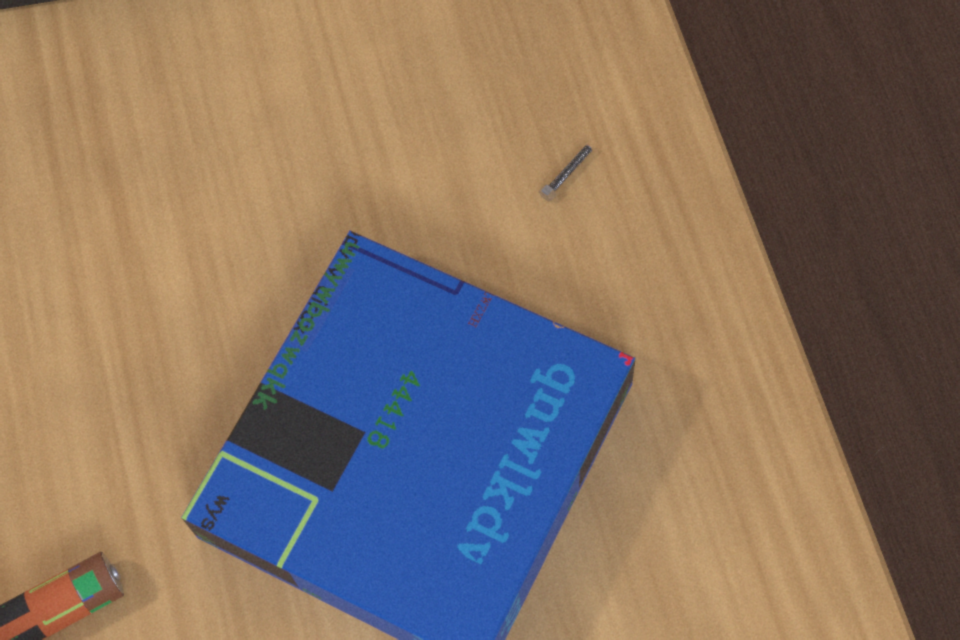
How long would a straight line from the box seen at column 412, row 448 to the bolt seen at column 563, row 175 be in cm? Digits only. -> 10.7
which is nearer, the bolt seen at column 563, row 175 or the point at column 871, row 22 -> bolt seen at column 563, row 175
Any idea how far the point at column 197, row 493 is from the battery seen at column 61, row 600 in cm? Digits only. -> 4.8
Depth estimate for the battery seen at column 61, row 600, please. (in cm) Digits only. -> 44.4
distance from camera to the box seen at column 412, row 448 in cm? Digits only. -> 44.6
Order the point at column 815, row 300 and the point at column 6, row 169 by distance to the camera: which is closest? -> point at column 6, row 169
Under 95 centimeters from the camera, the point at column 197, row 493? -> Yep
